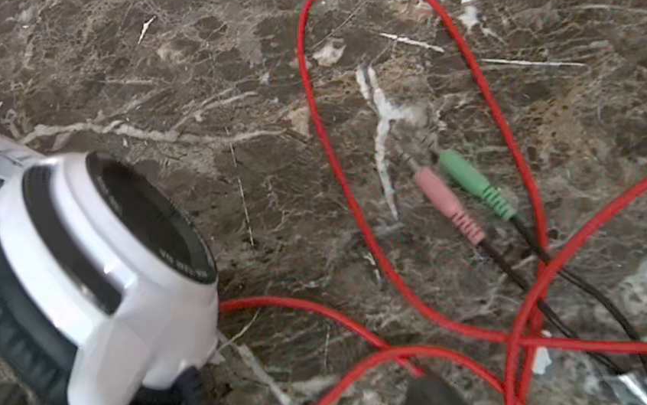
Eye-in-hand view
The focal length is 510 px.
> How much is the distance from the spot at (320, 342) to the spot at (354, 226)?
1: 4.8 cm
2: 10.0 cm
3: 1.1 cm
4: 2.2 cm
1: 4.8 cm
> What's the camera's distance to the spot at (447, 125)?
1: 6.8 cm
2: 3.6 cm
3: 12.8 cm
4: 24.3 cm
4: 24.3 cm
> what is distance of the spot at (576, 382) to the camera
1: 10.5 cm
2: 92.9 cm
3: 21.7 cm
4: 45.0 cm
3: 21.7 cm
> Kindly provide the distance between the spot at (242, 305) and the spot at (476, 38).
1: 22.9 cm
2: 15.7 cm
2: 15.7 cm
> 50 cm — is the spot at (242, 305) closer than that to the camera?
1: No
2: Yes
2: Yes
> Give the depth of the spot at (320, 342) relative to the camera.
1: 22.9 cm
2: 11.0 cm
1: 22.9 cm
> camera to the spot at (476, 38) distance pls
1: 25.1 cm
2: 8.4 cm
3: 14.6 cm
1: 25.1 cm
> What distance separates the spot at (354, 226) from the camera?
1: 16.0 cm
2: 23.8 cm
2: 23.8 cm
